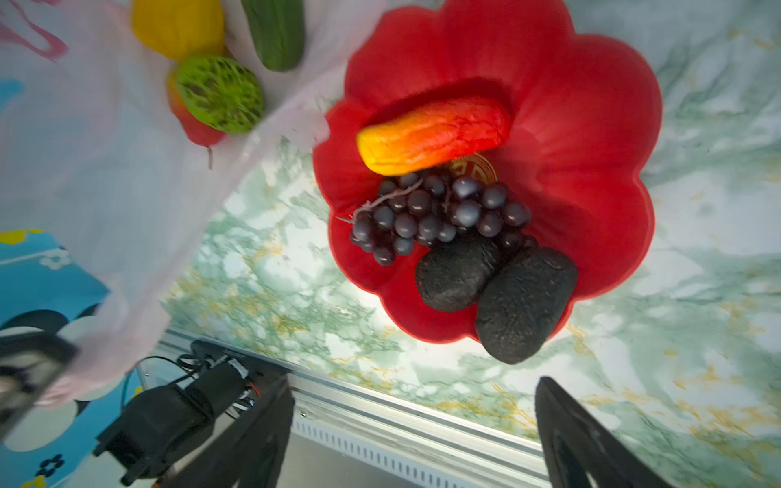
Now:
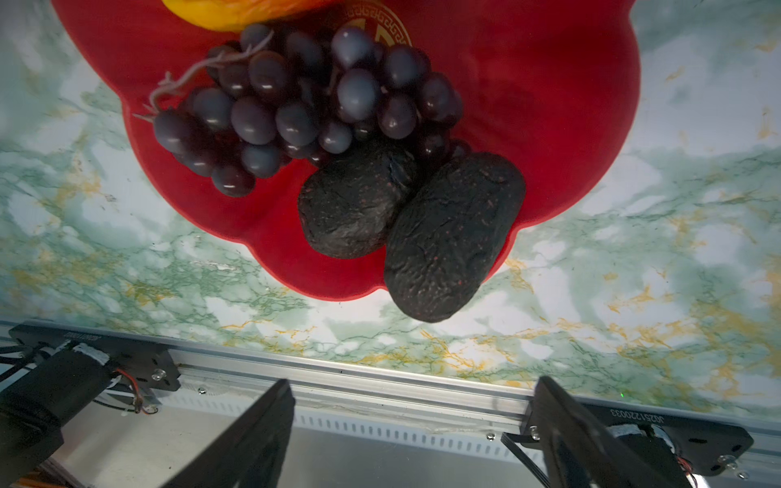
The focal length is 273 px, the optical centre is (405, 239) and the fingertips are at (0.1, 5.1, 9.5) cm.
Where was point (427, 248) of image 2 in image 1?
[508, 308]
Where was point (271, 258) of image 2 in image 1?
[393, 306]
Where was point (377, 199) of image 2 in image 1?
[473, 273]
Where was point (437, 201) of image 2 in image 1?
[515, 278]
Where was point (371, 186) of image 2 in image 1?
[470, 265]
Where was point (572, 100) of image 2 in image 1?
[609, 215]
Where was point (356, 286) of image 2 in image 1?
[449, 333]
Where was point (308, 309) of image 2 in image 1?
[400, 352]
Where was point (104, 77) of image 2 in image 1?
[327, 198]
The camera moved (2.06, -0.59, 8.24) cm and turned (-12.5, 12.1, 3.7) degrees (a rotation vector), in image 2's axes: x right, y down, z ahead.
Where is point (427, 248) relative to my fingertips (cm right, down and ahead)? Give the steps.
Match in image 1: (508, 308)
Lens distortion: small
Without the rotation = (508, 308) rotated by (12.5, -12.1, -3.7) degrees = (446, 240)
Shift in x = 446 − 427 = 19 px
Pixels from centre = 446 − 405 = 41 px
Depth = (focal length × move right − pixels from centre × move ahead) / shift = (273 × 2.06 − 41 × 8.24) / 19 = (562.38 − 337.84) / 19 = 224.54 / 19 = 11.8 cm
Right of the camera = (x − centre x) × depth / focal length = (427 − 405) × 11.8 / 273 = 1.0 cm
Down from the camera = (y − centre y) × depth / focal length = (248 − 239) × 11.8 / 273 = 0.4 cm
Offset = (right, down, depth) − fingertips = (1.0, 0.4, 11.8) − (0.1, 5.1, 9.5) = (0.9, -4.7, 2.3) cm
Between the fingers? no
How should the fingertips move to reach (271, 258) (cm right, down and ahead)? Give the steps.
Match in image 1: (393, 306)
Lens distortion: small
Without the rotation = (393, 306) rotated by (12.5, -12.1, -3.7) degrees = (337, 249)
Shift in x = 337 − 271 = 66 px
Pixels from centre = 337 − 405 = -68 px
Depth = (focal length × move right − pixels from centre × move ahead) / shift = (273 × 2.06 − (-68) × 8.24) / 66 = (562.38 − (-560.32)) / 66 = 1122.7 / 66 = 17.0 cm
Right of the camera = (x − centre x) × depth / focal length = (271 − 405) × 17.0 / 273 = -8.3 cm
Down from the camera = (y − centre y) × depth / focal length = (258 − 239) × 17.0 / 273 = 1.2 cm
Offset = (right, down, depth) − fingertips = (-8.3, 1.2, 17.0) − (0.1, 5.1, 9.5) = (-8.4, -3.9, 7.5) cm
Between the fingers? no
